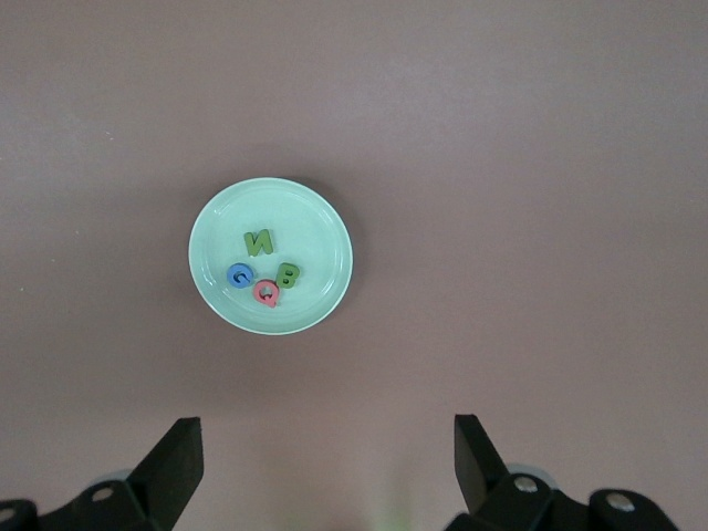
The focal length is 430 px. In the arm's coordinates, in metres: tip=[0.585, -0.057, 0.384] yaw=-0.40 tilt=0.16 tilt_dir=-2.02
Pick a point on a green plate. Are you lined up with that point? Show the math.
Green plate: pixel (311, 240)
Going straight down, the gripper lands at: (346, 234)
Offset right in the picture ≈ -0.044 m
Offset up in the picture ≈ -0.011 m
Picture right, in the arm's axes = (cos(yaw), sin(yaw)) = (cos(-0.40), sin(-0.40)) = (0.921, -0.389)
Picture up, in the arm's axes = (-sin(yaw), cos(yaw)) = (0.389, 0.921)
Move = offset right * picture right + offset up * picture up = -0.044 * (0.921, -0.389) + (-0.011) * (0.389, 0.921) = (-0.045, 0.007) m
Goal = tip + move = (0.585, -0.057) + (-0.045, 0.007) = (0.540, -0.050) m
Distance to move = sqrt((-0.045)^2 + 0.007^2) = 0.046 m
Lined up (within 0.02 m)? 0.046 >= 0.02, so no
